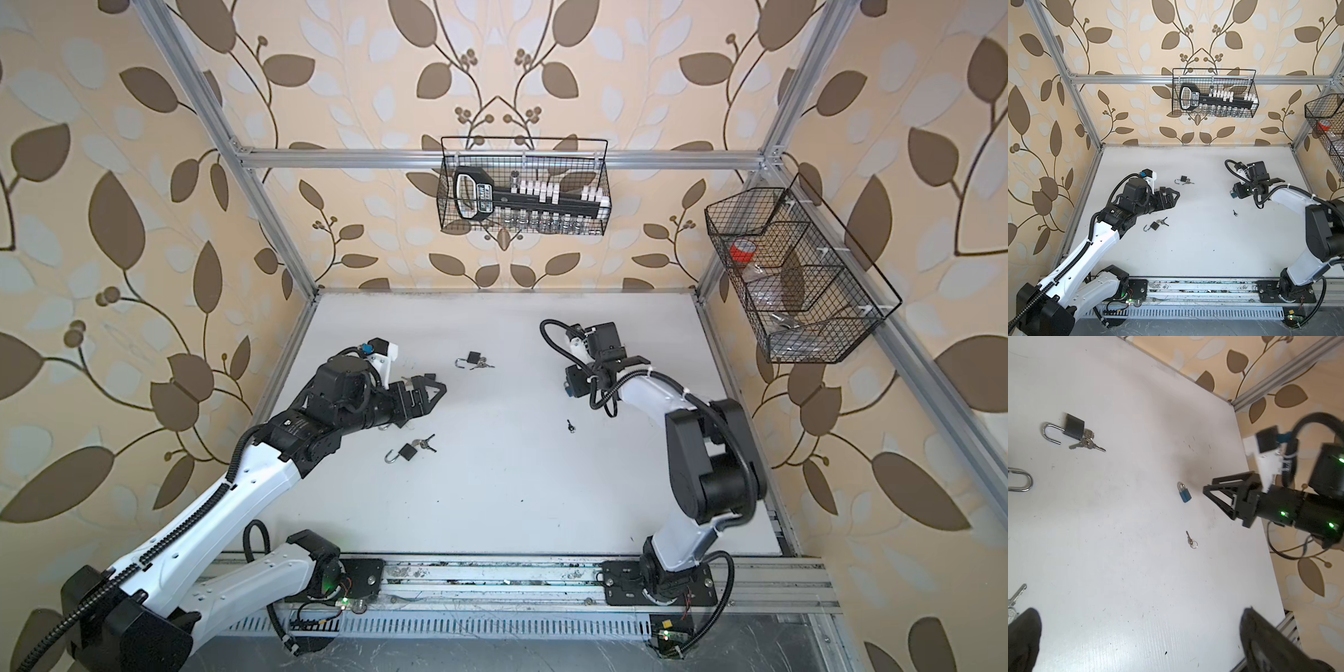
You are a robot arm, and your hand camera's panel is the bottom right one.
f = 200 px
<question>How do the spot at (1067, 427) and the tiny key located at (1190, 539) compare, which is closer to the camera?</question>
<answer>The spot at (1067, 427).</answer>
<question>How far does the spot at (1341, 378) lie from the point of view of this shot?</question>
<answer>Approximately 0.674 m.</answer>
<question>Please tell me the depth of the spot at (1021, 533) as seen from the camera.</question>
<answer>Approximately 0.219 m.</answer>
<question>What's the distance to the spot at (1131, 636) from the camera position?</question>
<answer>Approximately 0.296 m.</answer>
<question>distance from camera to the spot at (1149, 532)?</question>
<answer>Approximately 0.369 m.</answer>
